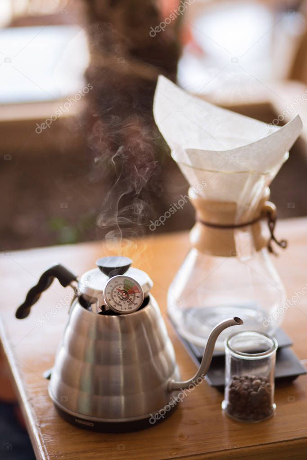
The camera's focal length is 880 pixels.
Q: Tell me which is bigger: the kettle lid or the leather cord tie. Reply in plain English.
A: Regardless of how they appear in the image, the bigger of the kettle lid and the leather cord tie is the leather cord tie.
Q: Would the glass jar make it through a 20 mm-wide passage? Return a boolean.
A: False
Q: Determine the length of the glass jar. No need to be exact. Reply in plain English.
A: Measured end to end, the glass jar is approximately 95 mm.
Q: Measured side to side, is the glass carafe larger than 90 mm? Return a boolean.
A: True
